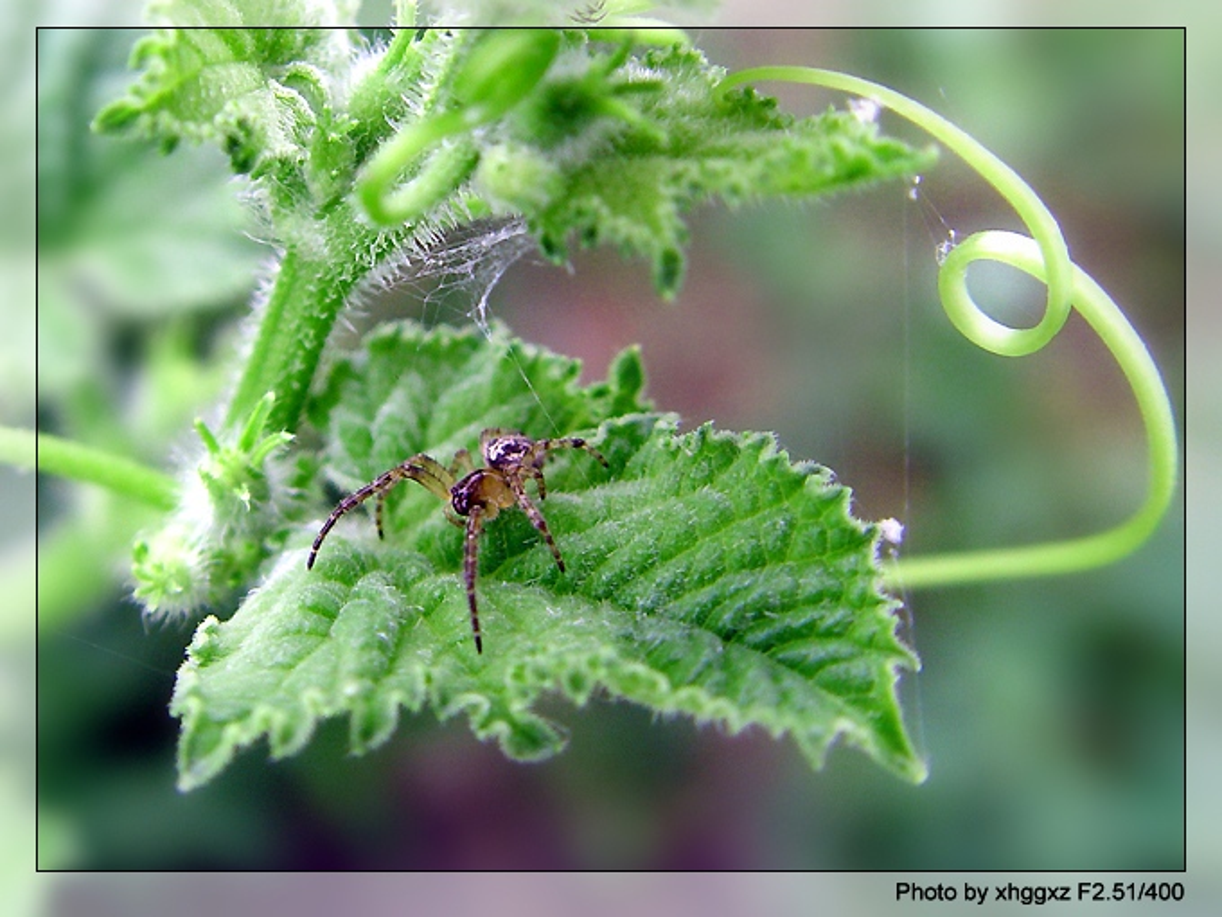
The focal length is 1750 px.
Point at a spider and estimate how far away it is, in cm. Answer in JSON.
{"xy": [471, 495], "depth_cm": 9.1}
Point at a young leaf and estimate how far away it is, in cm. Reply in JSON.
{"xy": [626, 601], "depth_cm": 8.5}
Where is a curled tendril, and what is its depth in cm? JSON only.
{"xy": [1023, 340], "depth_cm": 8.7}
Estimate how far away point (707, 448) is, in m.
0.085
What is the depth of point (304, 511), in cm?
9.5
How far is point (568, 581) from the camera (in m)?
0.087
